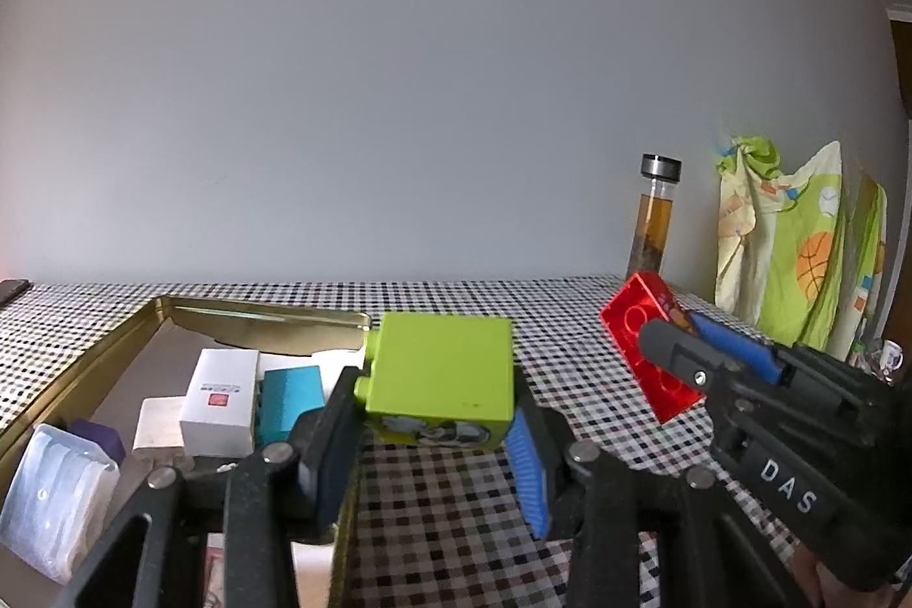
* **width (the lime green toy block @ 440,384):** 3.9 cm
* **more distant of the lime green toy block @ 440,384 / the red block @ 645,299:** The red block
